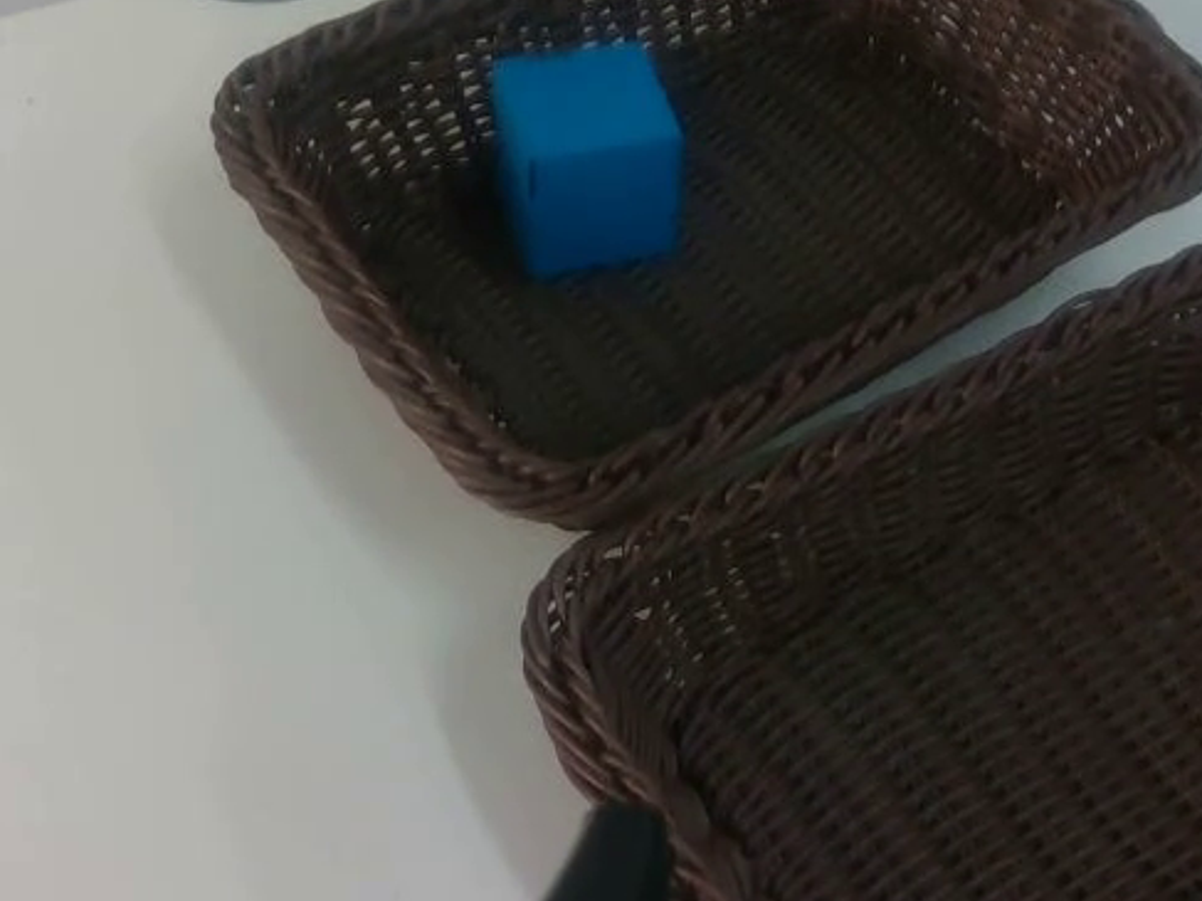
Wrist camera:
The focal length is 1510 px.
<question>Does the blue cube stretch wider than 2 centimetres? Return a boolean.</question>
<answer>True</answer>
